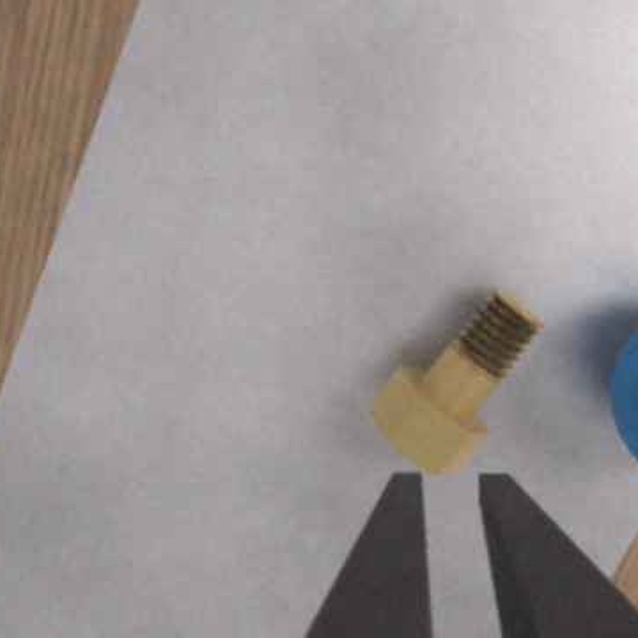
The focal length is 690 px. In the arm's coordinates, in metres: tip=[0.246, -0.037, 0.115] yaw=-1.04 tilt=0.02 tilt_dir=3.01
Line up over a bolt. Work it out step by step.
Bolt: at (454, 389)
Where the gripper would land: (443, 418)
Error right in the picture ≈ 0.004 m
Error up in the picture ≈ 0.006 m
Picture right, in the arm's axes = (cos(yaw), sin(yaw)) = (cos(-1.04), sin(-1.04)) = (0.506, -0.862)
Picture up, in the arm's axes = (-sin(yaw), cos(yaw)) = (0.862, 0.506)
Move = error right · picture right + error up · picture up = 0.004 · (0.506, -0.862) + 0.006 · (0.862, 0.506) = (0.007, 0.000) m
New position = tip + move = (0.246, -0.037) + (0.007, 0.000) = (0.253, -0.037) m
Distance to move = √(0.007² + 0.000²) = 0.007 m
Lined up to begin with (within 0.02 m)? 0.007 < 0.02, so yes
